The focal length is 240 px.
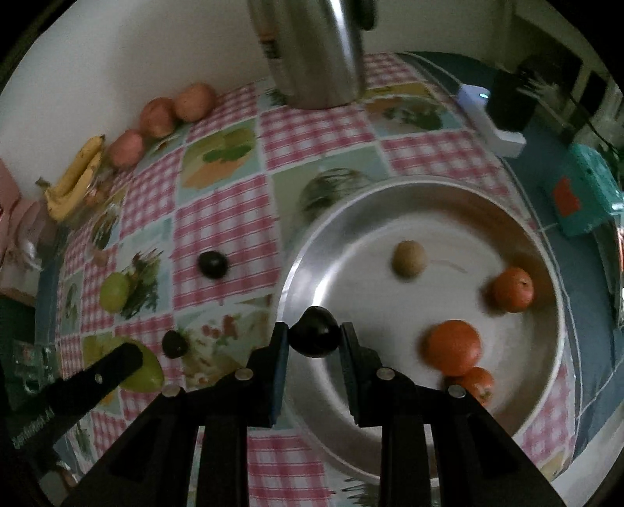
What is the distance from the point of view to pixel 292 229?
0.21 metres

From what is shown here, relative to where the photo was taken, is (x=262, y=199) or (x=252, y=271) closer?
(x=252, y=271)

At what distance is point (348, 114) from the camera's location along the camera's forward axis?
0.796 feet

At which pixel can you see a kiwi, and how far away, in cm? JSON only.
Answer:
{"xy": [408, 259], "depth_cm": 16.1}

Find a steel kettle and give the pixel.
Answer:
[312,50]

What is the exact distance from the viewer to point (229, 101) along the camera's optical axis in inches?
12.24

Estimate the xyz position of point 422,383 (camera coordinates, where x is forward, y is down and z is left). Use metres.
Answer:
(0.151, 0.086, -0.083)

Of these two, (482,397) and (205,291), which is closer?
(482,397)

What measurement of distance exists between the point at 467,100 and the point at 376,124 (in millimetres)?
140

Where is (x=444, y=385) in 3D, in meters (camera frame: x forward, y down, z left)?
(0.146, 0.089, -0.101)

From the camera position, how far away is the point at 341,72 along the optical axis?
0.21 m

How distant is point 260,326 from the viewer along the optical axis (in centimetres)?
19.0

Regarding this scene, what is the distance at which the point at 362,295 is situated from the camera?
180 mm

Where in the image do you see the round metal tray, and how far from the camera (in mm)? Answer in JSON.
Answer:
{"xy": [307, 250], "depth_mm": 168}

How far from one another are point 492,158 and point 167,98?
497 mm

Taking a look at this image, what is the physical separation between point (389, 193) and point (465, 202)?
0.07 meters

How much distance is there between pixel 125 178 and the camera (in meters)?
0.32

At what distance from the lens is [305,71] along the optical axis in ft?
0.68

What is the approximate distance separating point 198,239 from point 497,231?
28.4 centimetres

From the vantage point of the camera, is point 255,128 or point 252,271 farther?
point 255,128

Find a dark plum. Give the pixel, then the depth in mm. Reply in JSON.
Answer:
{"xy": [314, 331], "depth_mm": 112}
